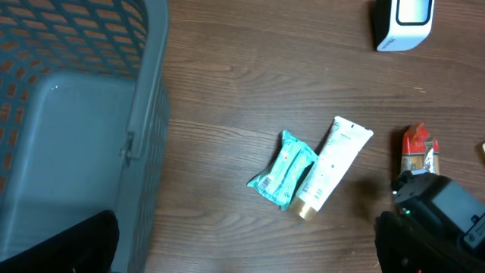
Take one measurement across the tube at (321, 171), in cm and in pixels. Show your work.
Real span ~ 20.3 cm
Opposite edges: (294, 210), (355, 123)
Span in pixels = sqrt((355 - 294)**2 + (210 - 123)**2) = 106 px
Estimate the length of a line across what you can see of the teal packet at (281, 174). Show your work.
Real span ~ 12.2 cm
Opposite edges: (266, 197), (303, 142)
Span in pixels = sqrt((303 - 266)**2 + (197 - 142)**2) = 66 px
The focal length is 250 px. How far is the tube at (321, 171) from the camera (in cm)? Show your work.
Depth = focal length * real span / span in pixels = 250 * 20.3 / 106 = 47.9 cm
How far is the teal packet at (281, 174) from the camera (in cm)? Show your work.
Depth = focal length * real span / span in pixels = 250 * 12.2 / 66 = 46.2 cm
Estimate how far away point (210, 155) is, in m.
0.47
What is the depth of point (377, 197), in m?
0.49
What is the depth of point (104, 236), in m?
0.09
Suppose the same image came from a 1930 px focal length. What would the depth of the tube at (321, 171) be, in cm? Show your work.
Depth = focal length * real span / span in pixels = 1930 * 20.3 / 106 = 369.6 cm
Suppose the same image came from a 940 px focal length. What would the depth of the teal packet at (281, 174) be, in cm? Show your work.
Depth = focal length * real span / span in pixels = 940 * 12.2 / 66 = 173.8 cm
